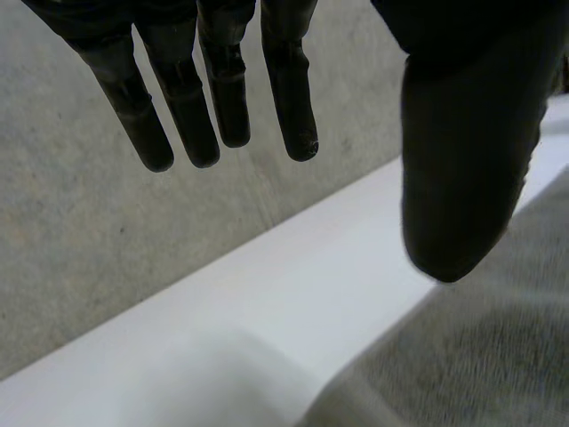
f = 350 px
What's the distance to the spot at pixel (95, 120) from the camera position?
44.3 cm
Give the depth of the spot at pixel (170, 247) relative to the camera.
49.9 cm
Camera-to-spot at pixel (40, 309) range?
41.9 cm
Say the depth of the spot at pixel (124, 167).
46.4 cm
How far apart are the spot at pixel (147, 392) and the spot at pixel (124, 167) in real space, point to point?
28.8 cm
